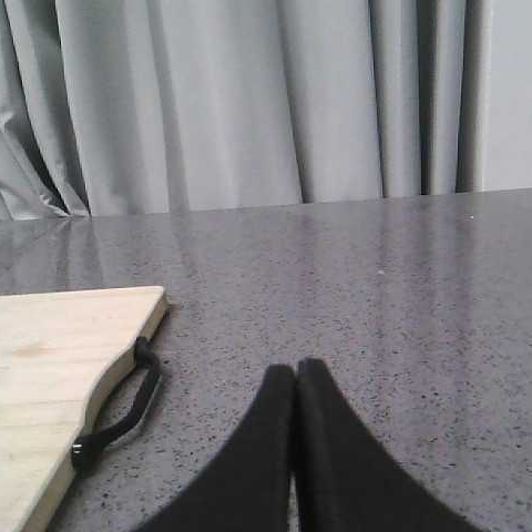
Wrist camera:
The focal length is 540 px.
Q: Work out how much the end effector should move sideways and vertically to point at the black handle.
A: Left: 99mm / down: 105mm.
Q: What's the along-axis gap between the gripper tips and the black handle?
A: Approximately 112mm.
